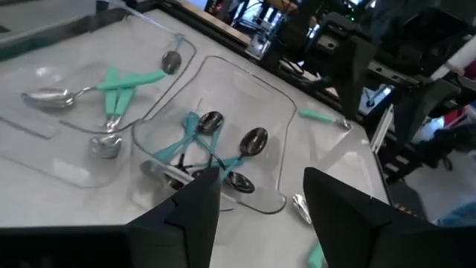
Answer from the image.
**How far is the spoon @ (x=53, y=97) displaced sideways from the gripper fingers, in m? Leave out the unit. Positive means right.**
-0.251

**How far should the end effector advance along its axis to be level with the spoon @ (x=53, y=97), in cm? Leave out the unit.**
20.7

